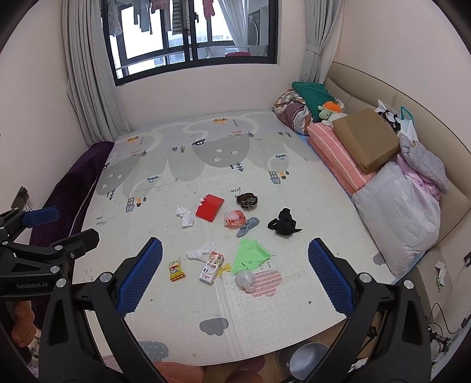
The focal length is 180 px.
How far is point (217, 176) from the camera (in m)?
1.014
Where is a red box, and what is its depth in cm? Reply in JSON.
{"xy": [208, 209], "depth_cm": 83.0}
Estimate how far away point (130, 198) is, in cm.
92.0
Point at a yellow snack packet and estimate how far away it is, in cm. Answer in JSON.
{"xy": [177, 273], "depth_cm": 64.1}
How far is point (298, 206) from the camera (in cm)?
87.0
